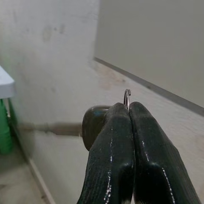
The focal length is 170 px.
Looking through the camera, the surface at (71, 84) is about eighteen inches away.
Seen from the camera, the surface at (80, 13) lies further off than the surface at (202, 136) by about six inches.
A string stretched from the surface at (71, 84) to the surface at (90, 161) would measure sixteen inches.
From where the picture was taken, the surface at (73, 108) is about nineteen inches away.
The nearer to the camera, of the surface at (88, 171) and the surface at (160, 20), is the surface at (88, 171).
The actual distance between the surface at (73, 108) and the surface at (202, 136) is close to thirteen inches.
